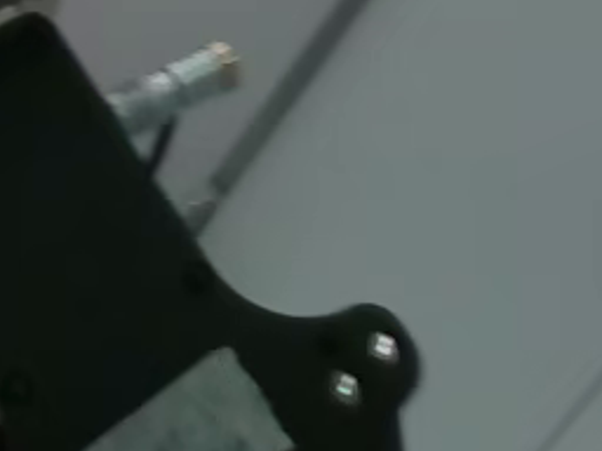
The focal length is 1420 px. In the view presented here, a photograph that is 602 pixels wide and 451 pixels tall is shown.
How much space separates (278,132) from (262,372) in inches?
20.95

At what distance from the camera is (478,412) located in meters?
0.553

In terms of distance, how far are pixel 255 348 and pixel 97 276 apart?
2.4cm

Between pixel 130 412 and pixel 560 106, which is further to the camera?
pixel 560 106

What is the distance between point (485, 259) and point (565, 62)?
0.279 feet

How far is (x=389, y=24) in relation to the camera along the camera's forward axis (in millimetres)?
682

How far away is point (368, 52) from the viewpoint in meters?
0.686

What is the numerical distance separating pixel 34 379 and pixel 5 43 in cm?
4.6

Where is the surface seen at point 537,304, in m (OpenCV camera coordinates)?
(0.090, 0.030, 0.549)

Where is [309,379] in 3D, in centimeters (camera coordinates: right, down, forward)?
(0.1, 2.1, 19.4)

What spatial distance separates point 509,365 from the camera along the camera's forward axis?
1.799ft

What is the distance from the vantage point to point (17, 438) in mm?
182

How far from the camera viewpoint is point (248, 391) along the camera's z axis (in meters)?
0.191

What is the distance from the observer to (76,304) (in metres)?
0.189

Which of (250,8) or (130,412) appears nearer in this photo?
(130,412)

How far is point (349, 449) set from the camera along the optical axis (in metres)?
0.193

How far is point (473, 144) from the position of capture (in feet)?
1.990

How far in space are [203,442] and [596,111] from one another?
40.1 cm

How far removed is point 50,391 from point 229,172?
55.8 cm

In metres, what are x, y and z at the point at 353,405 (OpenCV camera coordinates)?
(0.007, 0.025, 0.195)
